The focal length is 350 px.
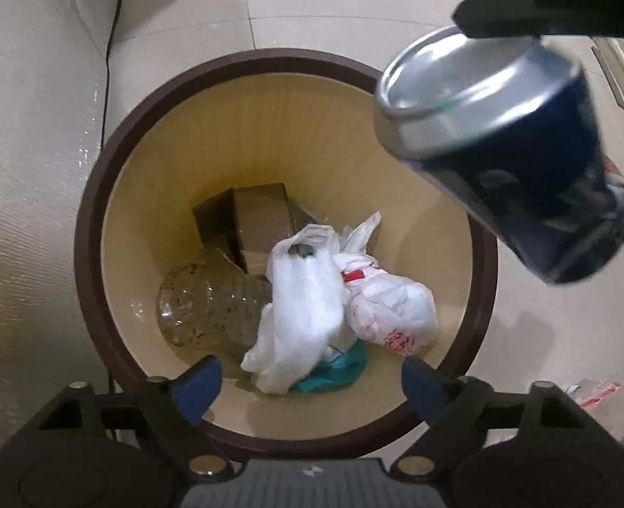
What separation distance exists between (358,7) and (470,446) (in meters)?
0.71

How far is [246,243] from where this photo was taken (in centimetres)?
30.9

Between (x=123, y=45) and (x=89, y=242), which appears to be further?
(x=123, y=45)

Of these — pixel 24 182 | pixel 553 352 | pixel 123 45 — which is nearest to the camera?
pixel 24 182

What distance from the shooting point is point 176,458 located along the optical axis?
0.06m

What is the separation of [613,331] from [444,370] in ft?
2.21

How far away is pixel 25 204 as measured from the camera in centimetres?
23.5

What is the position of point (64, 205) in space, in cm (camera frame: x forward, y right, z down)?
(31.3, -26.8, -5.8)

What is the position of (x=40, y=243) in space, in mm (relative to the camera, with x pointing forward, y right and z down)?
(260, -254, -15)

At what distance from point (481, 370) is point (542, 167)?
49.1cm

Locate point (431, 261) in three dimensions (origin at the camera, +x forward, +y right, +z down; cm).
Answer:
(25.0, 8.8, 0.5)

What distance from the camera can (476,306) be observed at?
20.4 cm

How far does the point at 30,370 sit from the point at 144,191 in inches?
7.12

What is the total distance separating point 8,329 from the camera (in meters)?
0.19

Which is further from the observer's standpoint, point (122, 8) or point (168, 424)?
point (122, 8)

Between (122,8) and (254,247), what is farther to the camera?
(122,8)

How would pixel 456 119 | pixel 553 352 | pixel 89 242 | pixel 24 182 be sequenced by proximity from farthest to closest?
1. pixel 553 352
2. pixel 24 182
3. pixel 89 242
4. pixel 456 119

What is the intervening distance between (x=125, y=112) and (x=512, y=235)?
20.43 inches

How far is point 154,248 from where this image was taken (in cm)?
23.4

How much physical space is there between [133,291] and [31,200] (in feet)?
0.58

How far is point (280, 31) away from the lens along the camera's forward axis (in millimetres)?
510

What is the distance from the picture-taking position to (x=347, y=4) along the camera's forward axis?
553mm

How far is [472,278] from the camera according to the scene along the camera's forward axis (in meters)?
0.21
